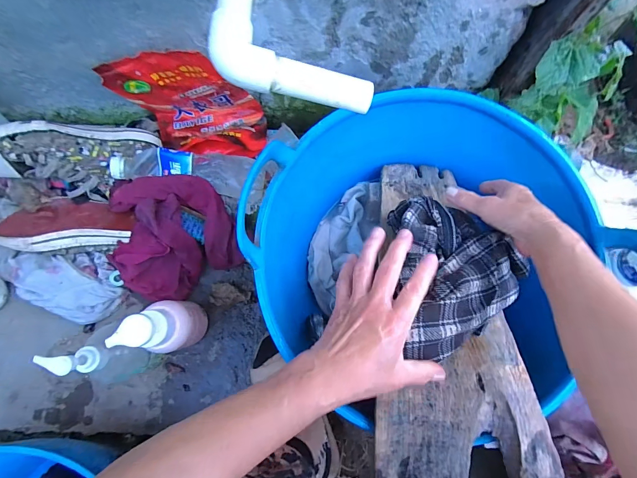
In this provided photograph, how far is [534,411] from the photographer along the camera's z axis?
30.4 centimetres

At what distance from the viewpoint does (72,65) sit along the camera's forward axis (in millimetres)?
490

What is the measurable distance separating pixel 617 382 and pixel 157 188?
1.777ft

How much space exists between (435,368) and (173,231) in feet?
1.28

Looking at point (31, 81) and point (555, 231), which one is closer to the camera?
point (555, 231)

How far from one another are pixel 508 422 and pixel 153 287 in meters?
0.49

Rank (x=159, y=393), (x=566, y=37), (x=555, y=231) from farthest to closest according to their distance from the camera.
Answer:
(x=159, y=393), (x=566, y=37), (x=555, y=231)

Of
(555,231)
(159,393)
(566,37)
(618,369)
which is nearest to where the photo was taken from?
(618,369)

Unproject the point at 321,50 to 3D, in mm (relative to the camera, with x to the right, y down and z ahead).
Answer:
(5, -252, 437)

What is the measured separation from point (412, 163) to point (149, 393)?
52.8cm

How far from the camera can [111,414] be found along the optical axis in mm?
492

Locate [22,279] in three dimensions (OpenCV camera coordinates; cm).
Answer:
(-42.6, 5.9, 48.7)

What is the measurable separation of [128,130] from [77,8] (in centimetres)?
15.9

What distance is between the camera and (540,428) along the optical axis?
296 millimetres

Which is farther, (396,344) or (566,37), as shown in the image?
(566,37)

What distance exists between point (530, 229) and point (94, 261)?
0.59m

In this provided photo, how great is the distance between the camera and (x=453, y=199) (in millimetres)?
371

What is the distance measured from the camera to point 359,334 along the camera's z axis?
265 mm

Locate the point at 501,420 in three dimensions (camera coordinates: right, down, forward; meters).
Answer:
(0.178, 0.176, 0.304)

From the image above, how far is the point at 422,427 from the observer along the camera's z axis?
0.984 feet

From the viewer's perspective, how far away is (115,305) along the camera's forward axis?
1.697 feet

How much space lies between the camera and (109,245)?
0.51 meters

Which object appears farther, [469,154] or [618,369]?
[469,154]
